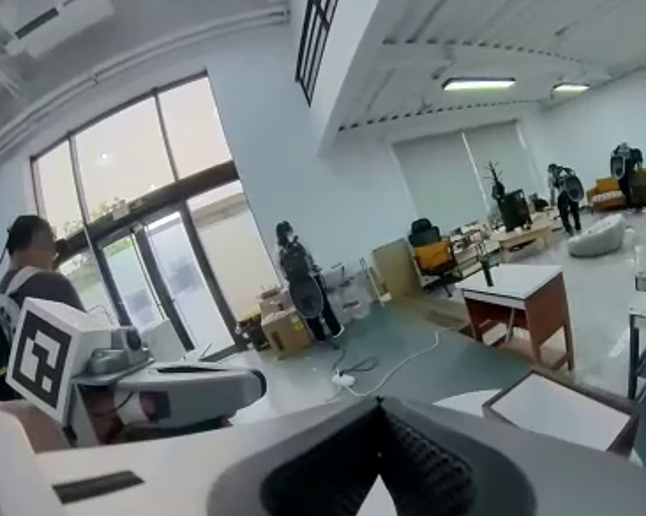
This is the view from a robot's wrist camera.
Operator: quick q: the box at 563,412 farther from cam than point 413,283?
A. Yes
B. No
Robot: B.
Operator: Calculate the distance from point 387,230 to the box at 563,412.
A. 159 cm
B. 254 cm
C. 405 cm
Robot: C.
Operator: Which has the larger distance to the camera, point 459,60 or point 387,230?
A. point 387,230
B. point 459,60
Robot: A.
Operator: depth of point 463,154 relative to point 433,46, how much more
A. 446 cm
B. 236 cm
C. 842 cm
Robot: B.
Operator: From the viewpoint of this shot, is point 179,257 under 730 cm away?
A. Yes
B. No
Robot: A.
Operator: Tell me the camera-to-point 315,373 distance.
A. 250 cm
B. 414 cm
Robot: A.
